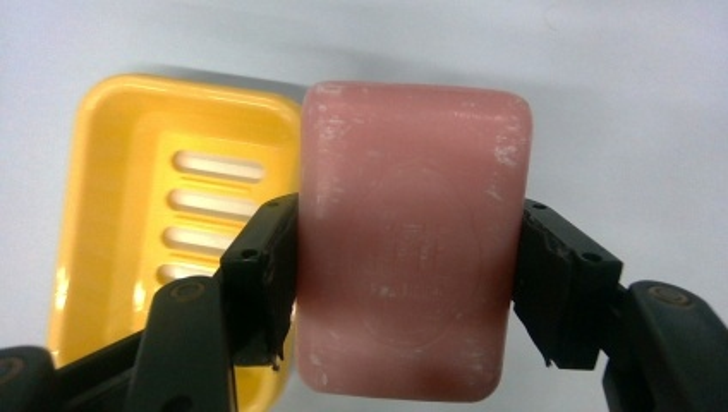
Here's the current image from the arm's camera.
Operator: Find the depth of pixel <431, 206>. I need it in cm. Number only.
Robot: 7.3
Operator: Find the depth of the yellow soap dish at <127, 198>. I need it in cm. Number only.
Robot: 16.0
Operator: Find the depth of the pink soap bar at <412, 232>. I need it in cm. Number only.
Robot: 7.4
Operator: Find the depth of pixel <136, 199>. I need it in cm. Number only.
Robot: 16.2
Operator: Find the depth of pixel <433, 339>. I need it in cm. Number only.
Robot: 7.9
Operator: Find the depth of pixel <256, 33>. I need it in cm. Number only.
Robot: 17.3
